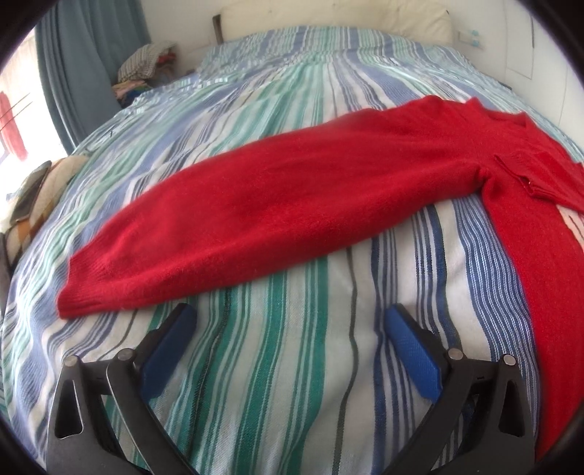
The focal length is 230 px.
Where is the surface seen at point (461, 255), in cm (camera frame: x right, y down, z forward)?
(8.7, 0.7, 8.9)

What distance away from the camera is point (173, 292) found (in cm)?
10.2

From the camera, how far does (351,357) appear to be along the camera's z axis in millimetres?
79

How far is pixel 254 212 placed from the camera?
0.12 metres

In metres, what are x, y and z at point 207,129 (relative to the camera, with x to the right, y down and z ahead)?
(-0.092, -0.126, 0.220)

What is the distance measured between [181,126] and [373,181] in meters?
0.27

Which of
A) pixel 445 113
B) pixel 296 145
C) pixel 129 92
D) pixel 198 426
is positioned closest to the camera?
pixel 198 426

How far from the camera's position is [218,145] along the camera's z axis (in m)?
0.18

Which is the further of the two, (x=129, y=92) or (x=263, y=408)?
(x=129, y=92)

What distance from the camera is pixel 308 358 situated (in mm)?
81

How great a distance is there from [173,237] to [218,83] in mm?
544

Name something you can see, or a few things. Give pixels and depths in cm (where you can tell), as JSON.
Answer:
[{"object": "striped bedspread", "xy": [292, 366], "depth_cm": 8.0}, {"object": "cuff", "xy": [94, 288]}]

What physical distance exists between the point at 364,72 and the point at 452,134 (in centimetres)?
30.1

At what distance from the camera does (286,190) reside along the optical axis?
0.13 metres

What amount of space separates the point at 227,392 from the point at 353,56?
42.20 inches

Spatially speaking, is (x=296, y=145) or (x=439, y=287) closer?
(x=439, y=287)

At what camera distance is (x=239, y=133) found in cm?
19.4

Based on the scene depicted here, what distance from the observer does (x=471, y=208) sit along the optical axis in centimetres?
10.6
